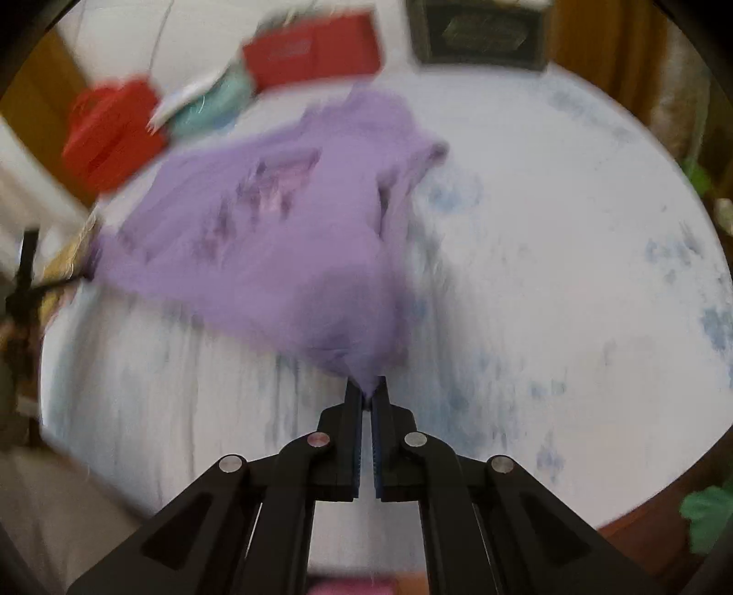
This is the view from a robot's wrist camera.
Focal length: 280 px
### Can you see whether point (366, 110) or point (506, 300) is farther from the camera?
point (366, 110)

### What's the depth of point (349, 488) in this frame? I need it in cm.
6 centimeters

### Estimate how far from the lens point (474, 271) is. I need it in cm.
20 centimeters

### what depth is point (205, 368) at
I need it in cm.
21 centimeters

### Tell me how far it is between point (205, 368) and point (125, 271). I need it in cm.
20 centimeters

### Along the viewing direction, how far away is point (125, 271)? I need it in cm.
26 centimeters

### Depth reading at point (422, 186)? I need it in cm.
25 centimeters

